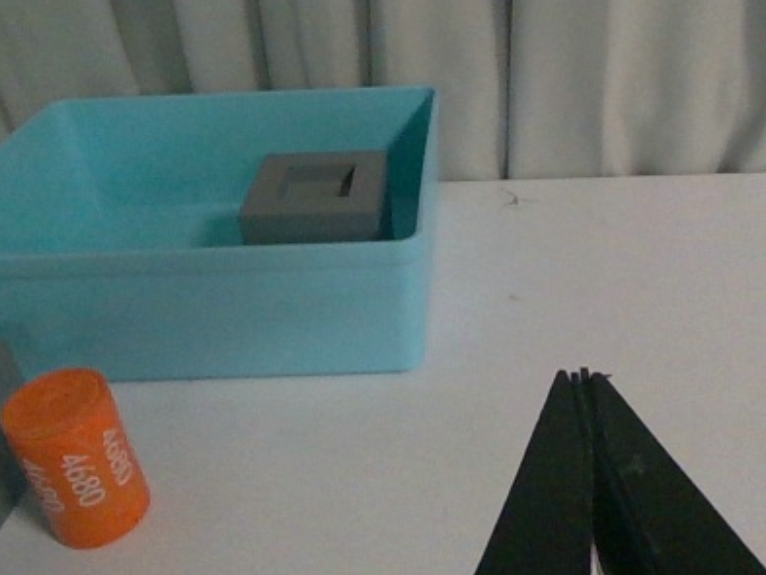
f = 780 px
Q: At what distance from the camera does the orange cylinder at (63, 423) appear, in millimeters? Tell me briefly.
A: The camera is separated from the orange cylinder at (63, 423) by 348 millimeters.
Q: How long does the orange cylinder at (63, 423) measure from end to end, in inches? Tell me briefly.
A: The estimated length of the orange cylinder at (63, 423) is 3.6 inches.
